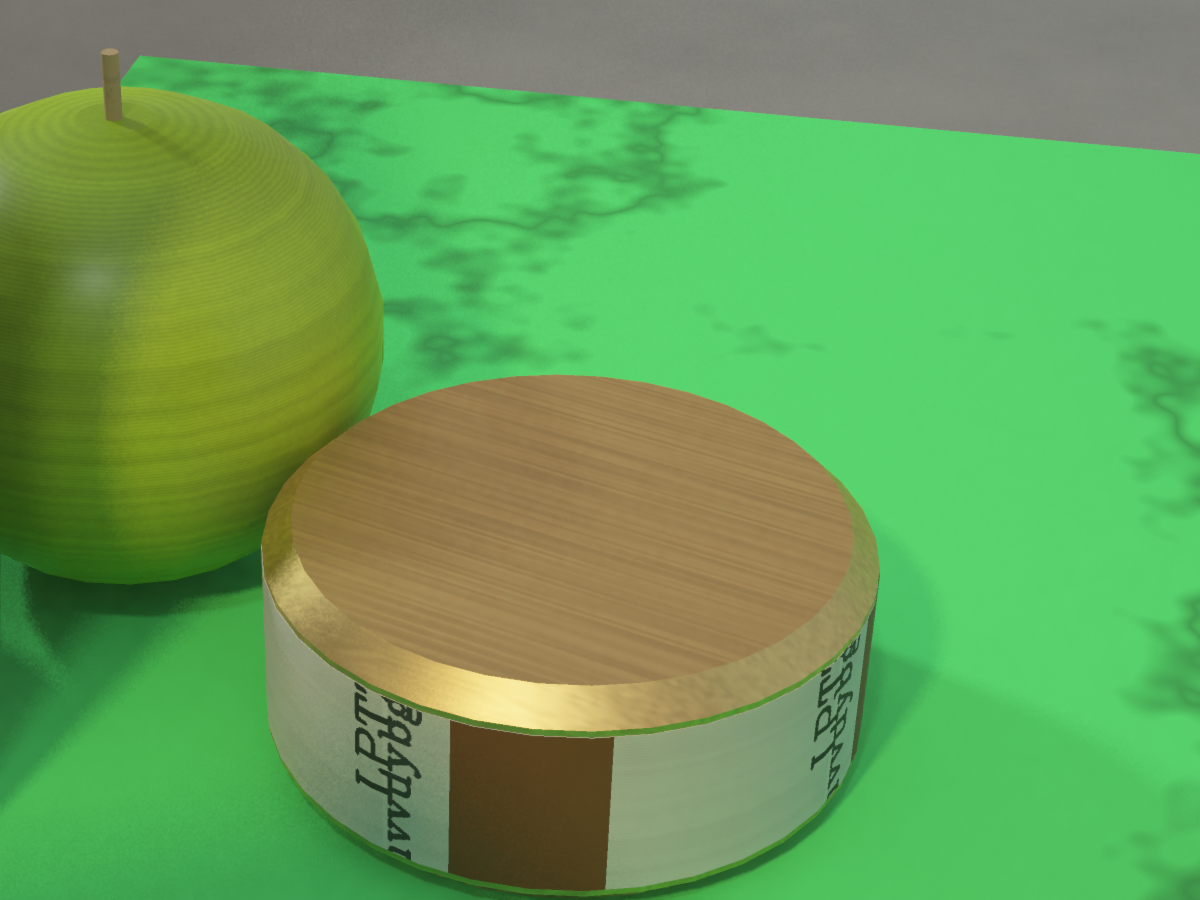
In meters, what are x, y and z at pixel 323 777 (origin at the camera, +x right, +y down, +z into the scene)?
(-0.037, 0.043, 0.326)

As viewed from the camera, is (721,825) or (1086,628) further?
(1086,628)

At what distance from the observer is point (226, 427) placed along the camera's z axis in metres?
0.343

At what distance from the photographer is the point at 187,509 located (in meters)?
0.348

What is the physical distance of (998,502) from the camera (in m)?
0.410

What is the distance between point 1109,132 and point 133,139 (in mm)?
263

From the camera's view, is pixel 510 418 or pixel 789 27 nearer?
pixel 510 418

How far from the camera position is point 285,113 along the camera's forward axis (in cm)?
53.1

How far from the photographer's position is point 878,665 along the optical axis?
0.370 metres

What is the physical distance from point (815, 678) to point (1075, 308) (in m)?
0.175

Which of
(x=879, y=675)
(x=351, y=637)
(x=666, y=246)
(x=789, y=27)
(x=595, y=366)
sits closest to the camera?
(x=351, y=637)

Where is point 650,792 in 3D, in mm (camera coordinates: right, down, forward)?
(6, 43, 310)

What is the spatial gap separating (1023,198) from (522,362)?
0.127 m

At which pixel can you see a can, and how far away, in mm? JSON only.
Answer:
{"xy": [567, 634], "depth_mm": 314}

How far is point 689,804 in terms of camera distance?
12.34 inches

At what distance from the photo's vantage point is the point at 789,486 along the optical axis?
346 millimetres

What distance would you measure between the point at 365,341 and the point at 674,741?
8.8cm

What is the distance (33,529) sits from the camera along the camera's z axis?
1.147ft
